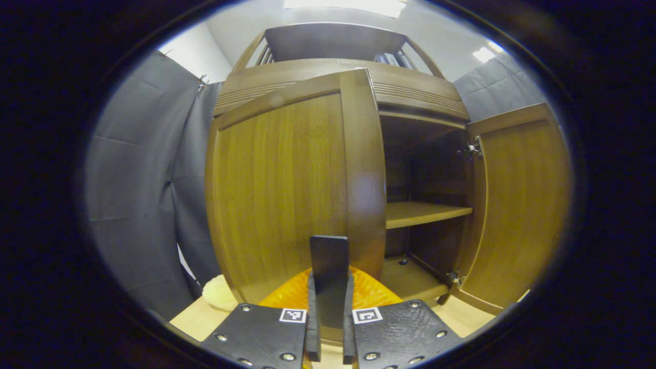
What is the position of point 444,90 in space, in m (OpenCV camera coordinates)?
(0.283, -0.264, 0.251)

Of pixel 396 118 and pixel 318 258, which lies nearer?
pixel 318 258

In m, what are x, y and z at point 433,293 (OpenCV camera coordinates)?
(0.294, 0.334, 0.285)

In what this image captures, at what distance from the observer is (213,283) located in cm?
31.9

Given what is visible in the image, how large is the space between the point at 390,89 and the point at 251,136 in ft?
0.862

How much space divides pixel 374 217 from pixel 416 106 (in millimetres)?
261

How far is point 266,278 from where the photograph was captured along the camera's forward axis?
18.0cm

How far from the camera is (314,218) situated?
0.533ft

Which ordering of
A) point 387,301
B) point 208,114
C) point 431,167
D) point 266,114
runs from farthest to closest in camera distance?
point 208,114 → point 431,167 → point 266,114 → point 387,301

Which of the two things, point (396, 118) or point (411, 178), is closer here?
point (396, 118)

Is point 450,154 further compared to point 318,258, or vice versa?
point 450,154

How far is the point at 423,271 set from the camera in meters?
0.414

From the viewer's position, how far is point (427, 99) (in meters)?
0.247

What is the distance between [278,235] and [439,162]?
459 millimetres

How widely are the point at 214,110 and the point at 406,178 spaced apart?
0.635 m

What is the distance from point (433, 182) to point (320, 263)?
0.457m

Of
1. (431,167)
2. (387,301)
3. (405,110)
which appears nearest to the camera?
(387,301)

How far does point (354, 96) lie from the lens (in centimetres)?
14.6

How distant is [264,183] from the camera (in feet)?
0.590

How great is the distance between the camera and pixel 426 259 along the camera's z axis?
0.437m

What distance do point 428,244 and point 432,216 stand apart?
26.8cm

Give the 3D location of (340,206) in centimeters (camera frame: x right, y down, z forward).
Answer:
(1.2, 2.1, 15.5)

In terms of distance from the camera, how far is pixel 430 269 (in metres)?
0.396
